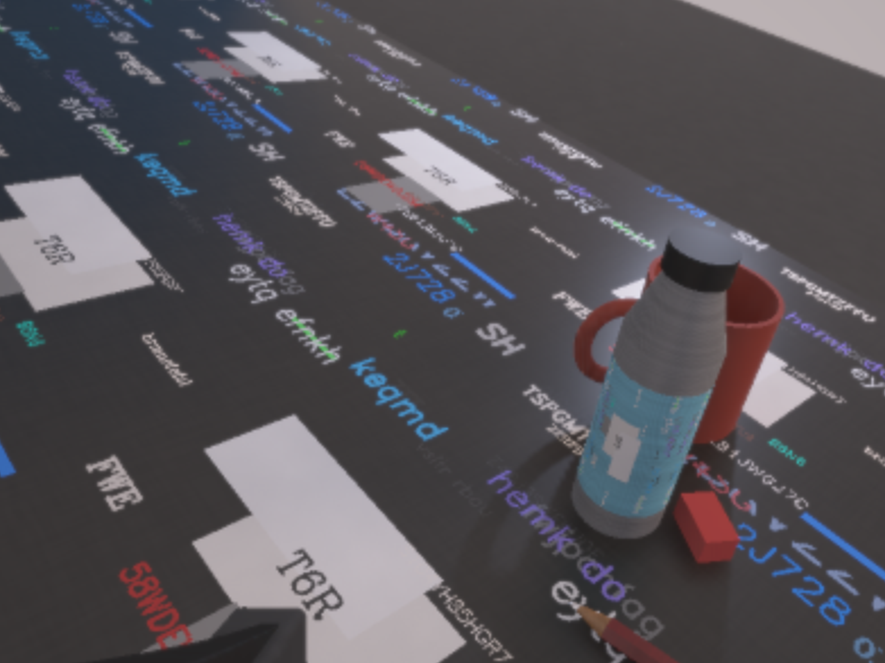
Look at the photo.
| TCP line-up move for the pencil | right by 3.0 cm and down by 9.7 cm |
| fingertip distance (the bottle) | 21.0 cm |
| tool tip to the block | 26.5 cm |
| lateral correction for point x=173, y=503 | left |
